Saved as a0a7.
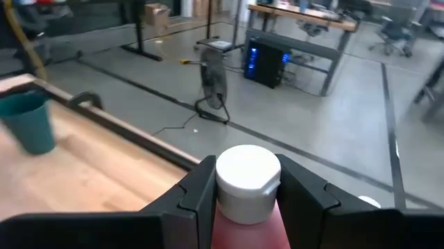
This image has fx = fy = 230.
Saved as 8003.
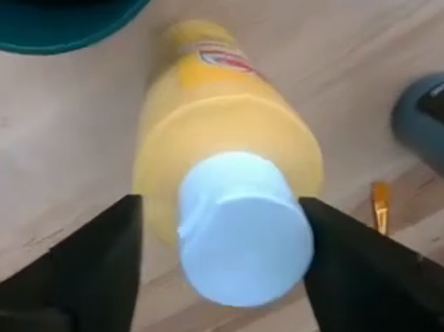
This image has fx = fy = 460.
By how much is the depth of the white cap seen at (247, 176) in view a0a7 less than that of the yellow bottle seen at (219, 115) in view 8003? 2.2 centimeters.
